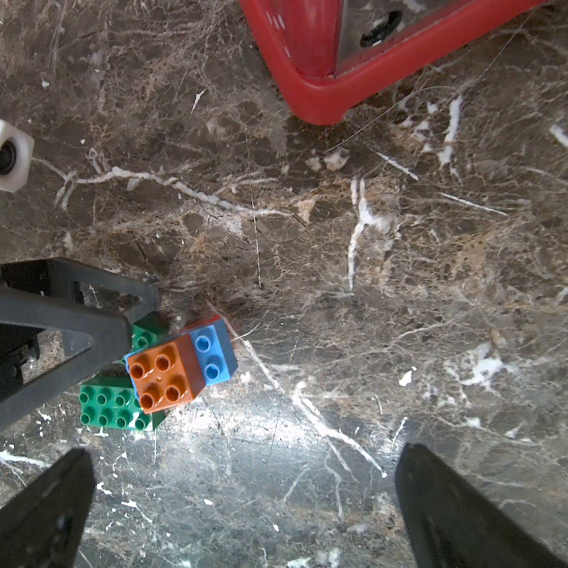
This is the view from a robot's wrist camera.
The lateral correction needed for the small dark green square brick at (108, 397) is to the left.
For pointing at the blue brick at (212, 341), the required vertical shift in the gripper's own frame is down.
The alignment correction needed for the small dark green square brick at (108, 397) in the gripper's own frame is 11.1 centimeters to the left and 9.9 centimeters down.
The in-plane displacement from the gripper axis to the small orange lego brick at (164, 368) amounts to 4.6 centimeters to the left and 2.7 centimeters down.
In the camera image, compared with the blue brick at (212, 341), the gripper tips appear lower.
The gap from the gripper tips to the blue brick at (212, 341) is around 9.6 centimeters.
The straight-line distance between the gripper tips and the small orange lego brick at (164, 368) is 8.9 centimeters.
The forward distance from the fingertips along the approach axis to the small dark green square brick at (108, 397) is 12.3 centimeters.
